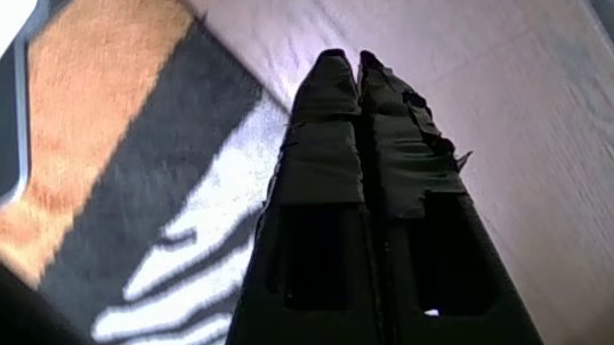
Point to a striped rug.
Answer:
[147,211]

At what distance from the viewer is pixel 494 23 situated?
1.908 ft

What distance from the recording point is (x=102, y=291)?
2.534 feet

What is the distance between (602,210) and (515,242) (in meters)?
0.085

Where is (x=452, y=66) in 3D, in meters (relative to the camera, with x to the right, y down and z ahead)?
(0.120, -0.088, 0.606)

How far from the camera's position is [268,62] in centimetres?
60.7

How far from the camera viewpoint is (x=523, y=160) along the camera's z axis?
2.166 feet

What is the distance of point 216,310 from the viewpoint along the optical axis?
0.786 metres

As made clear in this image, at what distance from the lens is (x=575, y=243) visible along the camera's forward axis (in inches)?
28.29

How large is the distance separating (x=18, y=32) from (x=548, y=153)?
1.542 ft

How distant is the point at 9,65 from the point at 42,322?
196mm

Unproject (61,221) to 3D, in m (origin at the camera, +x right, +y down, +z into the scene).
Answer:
(-0.241, 0.047, 0.716)

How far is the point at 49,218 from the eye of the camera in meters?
0.715

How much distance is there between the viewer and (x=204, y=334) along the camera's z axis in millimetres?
806

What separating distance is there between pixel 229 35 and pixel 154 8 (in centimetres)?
6.4
